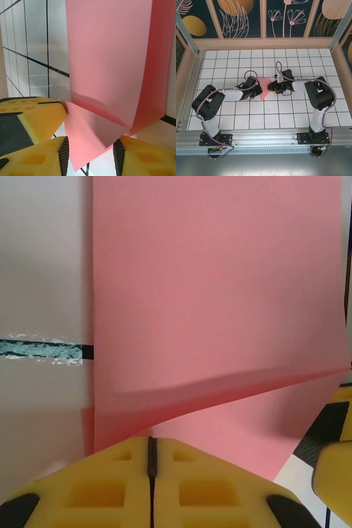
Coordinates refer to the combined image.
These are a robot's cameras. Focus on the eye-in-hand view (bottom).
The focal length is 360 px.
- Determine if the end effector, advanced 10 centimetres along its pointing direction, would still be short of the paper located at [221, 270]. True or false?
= False.
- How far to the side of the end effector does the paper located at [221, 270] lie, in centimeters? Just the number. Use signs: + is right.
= 2.4
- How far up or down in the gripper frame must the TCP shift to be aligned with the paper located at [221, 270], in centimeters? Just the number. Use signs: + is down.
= -3.4
